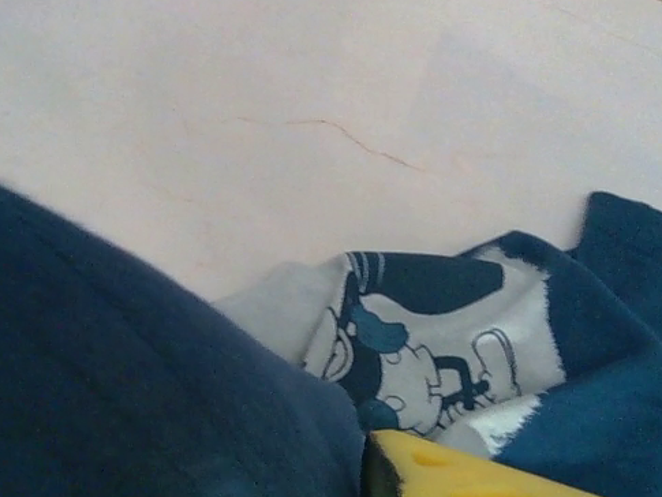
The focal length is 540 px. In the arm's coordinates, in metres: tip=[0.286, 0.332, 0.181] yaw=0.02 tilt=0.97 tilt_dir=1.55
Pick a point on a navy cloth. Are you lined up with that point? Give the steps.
Navy cloth: pixel (51, 421)
Where the gripper would land if lowered straight down: (269, 455)
Gap right in the image: about -0.025 m
Gap up in the image: about -0.004 m
Image right, in the arm's axes = (cos(yaw), sin(yaw)) = (cos(0.02), sin(0.02)) = (1.000, 0.020)
Image up, in the arm's axes = (-sin(yaw), cos(yaw)) = (-0.020, 1.000)
Move = gap right * image right + gap up * image up = -0.025 * (1.000, 0.020) + (-0.004) * (-0.020, 1.000) = (-0.025, -0.005) m
New position = tip + move = (0.286, 0.332) + (-0.025, -0.005) = (0.261, 0.327) m
Distance to move = sqrt((-0.025)^2 + (-0.005)^2) = 0.025 m
Lined up (within 0.02 m)? 0.025 >= 0.02, so no
